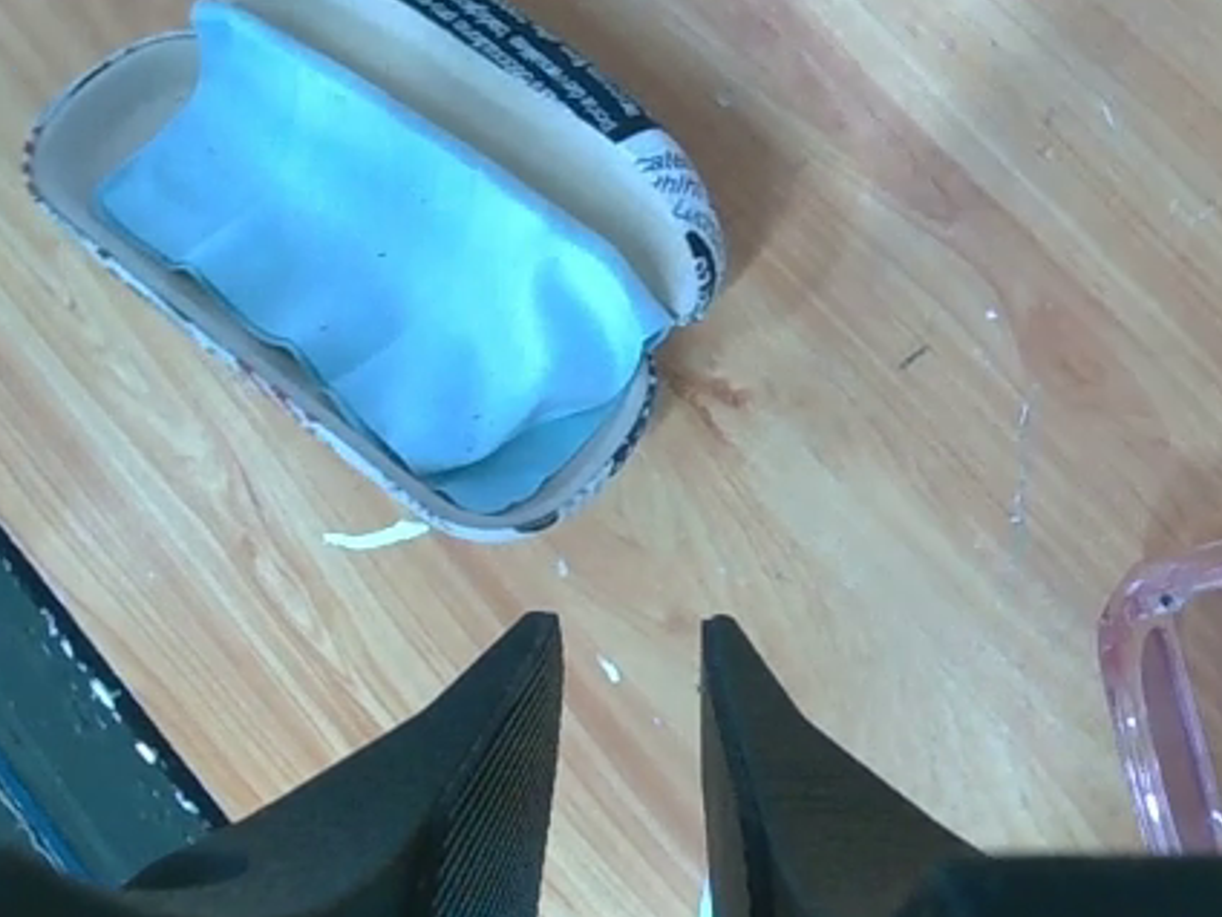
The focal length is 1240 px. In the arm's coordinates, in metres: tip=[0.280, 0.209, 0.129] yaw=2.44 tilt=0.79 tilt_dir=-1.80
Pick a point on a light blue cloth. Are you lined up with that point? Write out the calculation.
Light blue cloth: pixel (468, 321)
Spot straight below the gripper: (886, 484)
Error right in the picture ≈ -0.088 m
Error up in the picture ≈ 0.032 m
Picture right, in the arm's axes = (cos(yaw), sin(yaw)) = (cos(2.44), sin(2.44)) = (-0.764, 0.645)
Picture up, in the arm's axes = (-sin(yaw), cos(yaw)) = (-0.645, -0.764)
Move = error right × picture right + error up × picture up = -0.088 × (-0.764, 0.645) + 0.032 × (-0.645, -0.764) = (0.047, -0.081) m
Goal = tip + move = (0.280, 0.209) + (0.047, -0.081) = (0.327, 0.128) m
Distance to move = √(0.047² + (-0.081)²) = 0.094 m
Lined up (within 0.02 m)? 0.094 ≥ 0.02, so no
